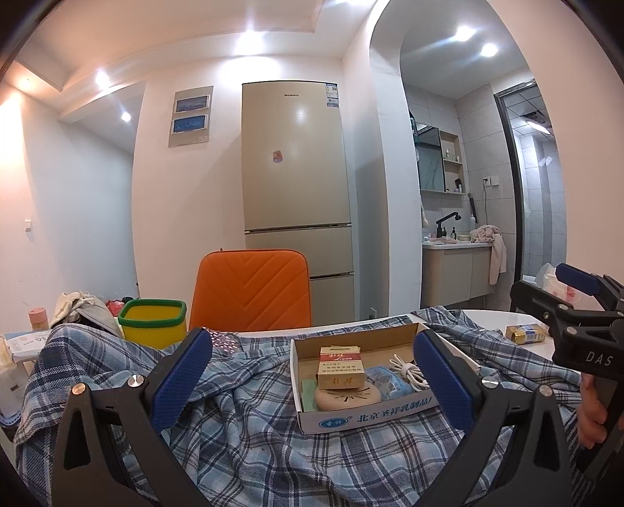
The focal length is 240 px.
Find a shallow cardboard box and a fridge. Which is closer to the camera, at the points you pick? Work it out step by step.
Shallow cardboard box: at (380, 345), depth ≈ 40.5 cm
Fridge: at (295, 190), depth ≈ 111.2 cm
Comparison: 40.5 < 111.2
Closer to the camera: shallow cardboard box
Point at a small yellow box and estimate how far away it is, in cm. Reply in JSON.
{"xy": [341, 368], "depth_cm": 27.1}
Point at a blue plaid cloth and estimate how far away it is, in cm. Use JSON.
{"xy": [237, 439], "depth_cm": 18.8}
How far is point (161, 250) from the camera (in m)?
1.477
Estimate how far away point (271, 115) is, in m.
1.041
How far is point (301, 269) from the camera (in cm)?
58.9
